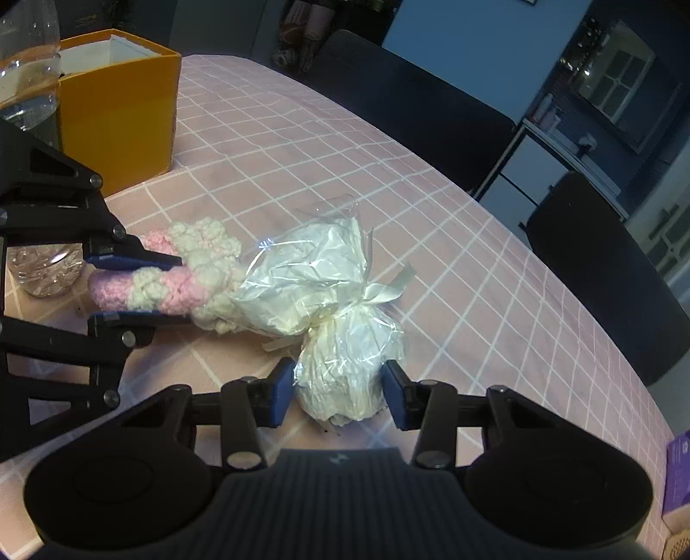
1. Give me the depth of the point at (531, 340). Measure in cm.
Around 29.1 cm
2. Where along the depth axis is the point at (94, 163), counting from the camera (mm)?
Around 185 mm
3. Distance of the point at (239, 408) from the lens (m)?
Around 0.078 m
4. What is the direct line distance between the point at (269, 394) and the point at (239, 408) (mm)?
Around 21 mm
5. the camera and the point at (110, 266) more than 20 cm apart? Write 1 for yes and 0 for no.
0
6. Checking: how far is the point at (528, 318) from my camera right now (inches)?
Around 12.2 in
